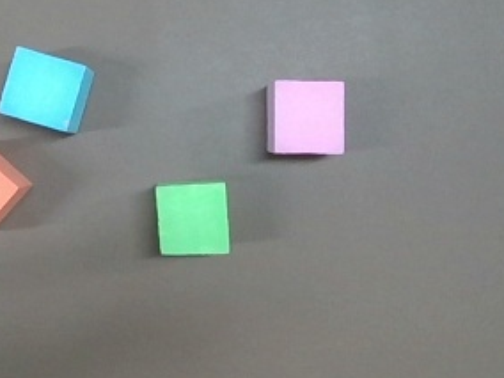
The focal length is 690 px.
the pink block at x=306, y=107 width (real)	6.3 cm
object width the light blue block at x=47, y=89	6.8 cm
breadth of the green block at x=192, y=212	5.8 cm
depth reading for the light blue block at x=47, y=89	57.8 cm
